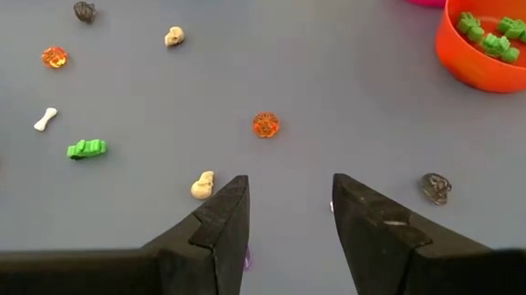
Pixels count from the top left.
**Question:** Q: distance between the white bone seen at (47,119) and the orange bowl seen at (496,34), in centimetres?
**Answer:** 46 cm

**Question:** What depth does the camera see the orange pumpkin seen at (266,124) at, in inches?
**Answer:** 10 in

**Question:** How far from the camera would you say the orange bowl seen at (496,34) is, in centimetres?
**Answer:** 30 cm

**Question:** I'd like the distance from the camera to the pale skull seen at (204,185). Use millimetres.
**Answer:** 240 mm

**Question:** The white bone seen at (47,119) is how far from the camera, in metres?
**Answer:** 0.29 m

